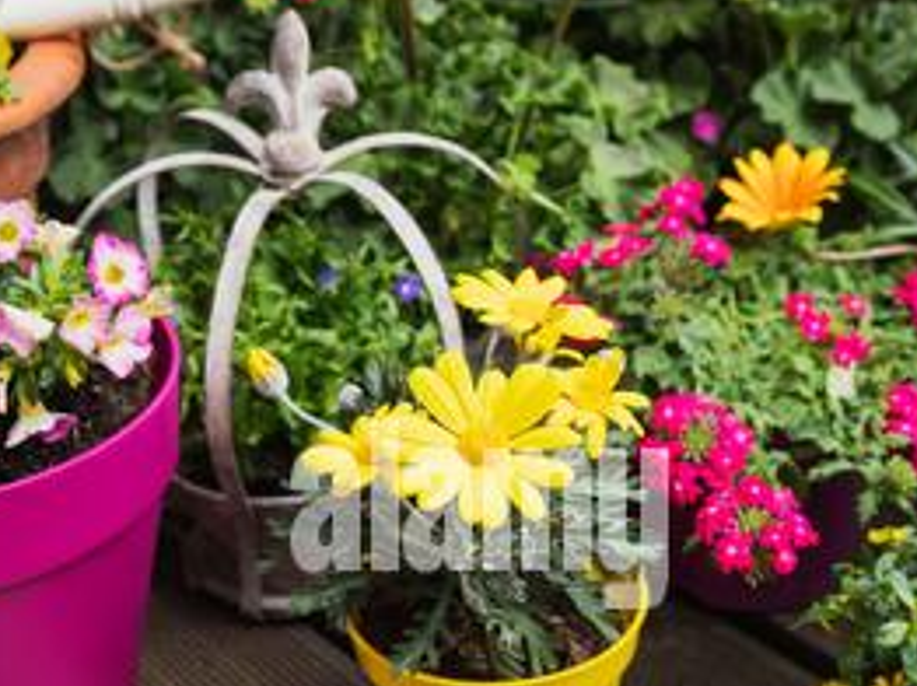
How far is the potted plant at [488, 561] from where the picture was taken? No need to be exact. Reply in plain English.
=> The picture puts the potted plant at [488, 561] at a depth of 1.2m.
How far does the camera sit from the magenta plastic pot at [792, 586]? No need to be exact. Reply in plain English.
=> Along the camera's viewing axis, the magenta plastic pot at [792, 586] is 1.4m out.
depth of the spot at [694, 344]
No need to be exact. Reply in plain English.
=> From the viewpoint of this photo, the spot at [694, 344] is 1.4m away.
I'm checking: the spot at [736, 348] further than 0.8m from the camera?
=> Yes.
